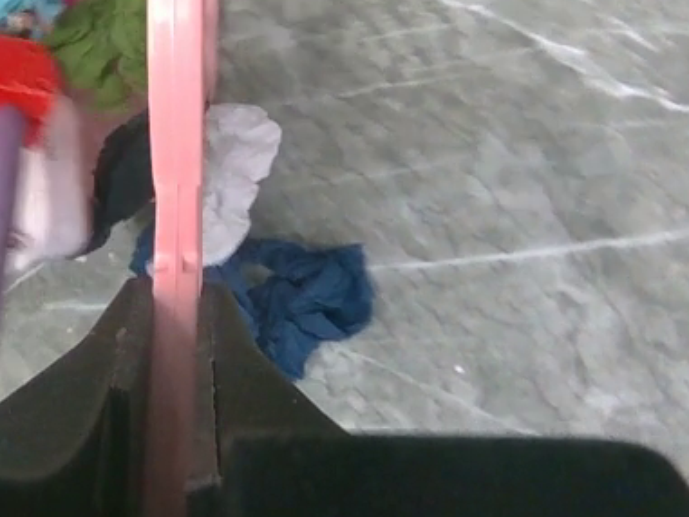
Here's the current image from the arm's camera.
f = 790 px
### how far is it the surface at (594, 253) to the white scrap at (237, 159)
0.15 m

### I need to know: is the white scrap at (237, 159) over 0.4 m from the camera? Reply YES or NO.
NO

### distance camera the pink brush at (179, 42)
0.13 m

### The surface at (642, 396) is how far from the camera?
0.35 m

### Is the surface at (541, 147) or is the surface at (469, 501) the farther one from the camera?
the surface at (541, 147)

